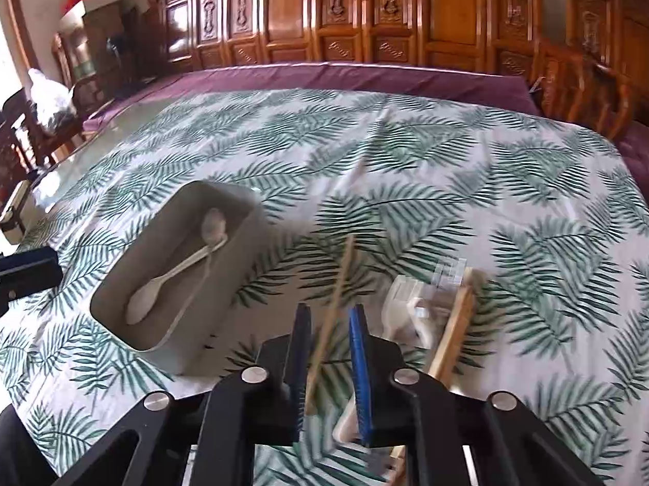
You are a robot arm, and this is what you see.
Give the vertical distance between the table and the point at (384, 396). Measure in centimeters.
16.6
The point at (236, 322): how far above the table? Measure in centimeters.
0.0
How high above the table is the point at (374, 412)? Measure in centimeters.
16.9
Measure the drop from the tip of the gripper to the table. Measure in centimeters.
13.3
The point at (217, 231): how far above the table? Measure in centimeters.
1.7
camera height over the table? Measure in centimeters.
25.2
